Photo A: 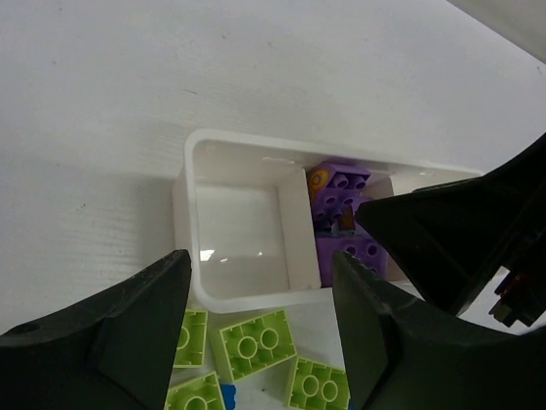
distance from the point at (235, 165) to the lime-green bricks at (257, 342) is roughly 11.4 centimetres
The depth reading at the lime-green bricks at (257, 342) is 23.7 centimetres.
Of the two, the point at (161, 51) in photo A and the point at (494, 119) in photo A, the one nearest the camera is the point at (161, 51) in photo A.
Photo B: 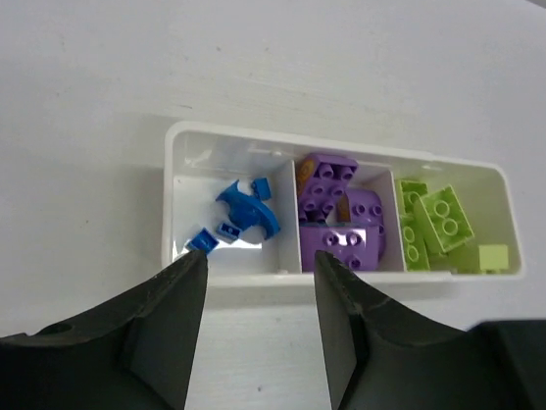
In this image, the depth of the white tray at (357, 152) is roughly 27.2 centimetres.
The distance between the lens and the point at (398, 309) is 8.6 centimetres.
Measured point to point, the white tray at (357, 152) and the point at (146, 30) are 19.2 centimetres apart.
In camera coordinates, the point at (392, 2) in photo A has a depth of 46.6 centimetres.
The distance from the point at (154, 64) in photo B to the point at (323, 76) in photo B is 15.2 centimetres.
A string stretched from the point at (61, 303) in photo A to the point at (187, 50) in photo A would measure 20.0 centimetres.
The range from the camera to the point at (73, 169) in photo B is 25.8 centimetres.
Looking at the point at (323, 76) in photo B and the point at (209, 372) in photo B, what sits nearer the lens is the point at (209, 372) in photo B.
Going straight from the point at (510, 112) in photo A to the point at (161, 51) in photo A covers 49.5 centimetres.
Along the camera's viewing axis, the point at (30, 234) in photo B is 23.8 centimetres out.
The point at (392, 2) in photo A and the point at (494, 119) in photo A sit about 20.7 centimetres from each other.
